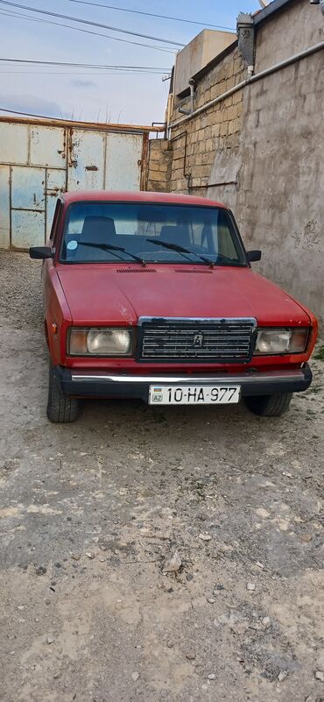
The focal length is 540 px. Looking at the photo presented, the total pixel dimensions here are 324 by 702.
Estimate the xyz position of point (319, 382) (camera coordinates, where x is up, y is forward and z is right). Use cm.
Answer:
(-29, 496, 145)

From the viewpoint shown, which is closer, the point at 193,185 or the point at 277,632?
the point at 277,632

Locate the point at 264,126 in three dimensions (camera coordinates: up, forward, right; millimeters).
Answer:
(3079, 7371, 1413)

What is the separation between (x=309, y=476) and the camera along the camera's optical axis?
322cm

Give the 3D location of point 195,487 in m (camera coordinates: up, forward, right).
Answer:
(-0.76, 3.00, 0.19)

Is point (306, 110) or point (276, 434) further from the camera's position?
point (306, 110)

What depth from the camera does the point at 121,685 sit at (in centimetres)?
174

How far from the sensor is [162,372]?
322cm

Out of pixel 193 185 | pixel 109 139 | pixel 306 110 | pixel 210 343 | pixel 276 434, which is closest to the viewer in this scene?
pixel 210 343

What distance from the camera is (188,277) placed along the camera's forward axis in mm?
3748

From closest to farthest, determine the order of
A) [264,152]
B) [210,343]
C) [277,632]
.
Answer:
[277,632], [210,343], [264,152]

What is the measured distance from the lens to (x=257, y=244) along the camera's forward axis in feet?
25.0

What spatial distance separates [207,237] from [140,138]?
9.91 meters

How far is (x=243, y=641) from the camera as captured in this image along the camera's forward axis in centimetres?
196

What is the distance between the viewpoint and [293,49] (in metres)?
6.55

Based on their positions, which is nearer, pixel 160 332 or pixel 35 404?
pixel 160 332

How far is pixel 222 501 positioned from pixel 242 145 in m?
6.71

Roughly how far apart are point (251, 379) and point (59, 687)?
201cm

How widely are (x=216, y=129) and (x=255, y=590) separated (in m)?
8.81

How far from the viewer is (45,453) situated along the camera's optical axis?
327 cm

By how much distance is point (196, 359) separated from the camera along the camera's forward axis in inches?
127

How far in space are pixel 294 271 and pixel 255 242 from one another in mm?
1311

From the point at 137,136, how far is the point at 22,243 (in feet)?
12.7
